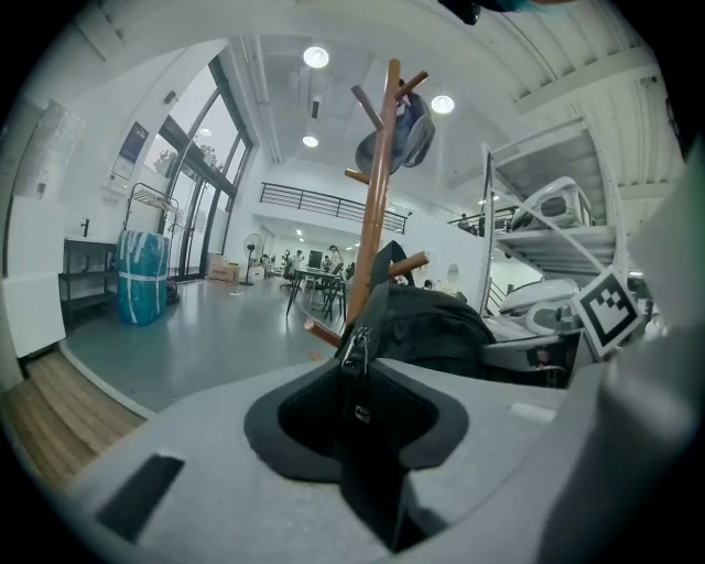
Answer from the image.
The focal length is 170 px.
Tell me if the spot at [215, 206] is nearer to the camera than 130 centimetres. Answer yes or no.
no

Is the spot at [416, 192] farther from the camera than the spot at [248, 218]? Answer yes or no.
yes

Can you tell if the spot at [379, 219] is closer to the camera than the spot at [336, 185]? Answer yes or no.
yes

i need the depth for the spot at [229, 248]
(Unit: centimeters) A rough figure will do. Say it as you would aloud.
four hundred twenty centimetres

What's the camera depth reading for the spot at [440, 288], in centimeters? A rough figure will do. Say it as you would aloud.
four hundred twenty-nine centimetres

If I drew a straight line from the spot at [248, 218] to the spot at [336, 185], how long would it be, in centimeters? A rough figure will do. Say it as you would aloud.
three hundred seventeen centimetres

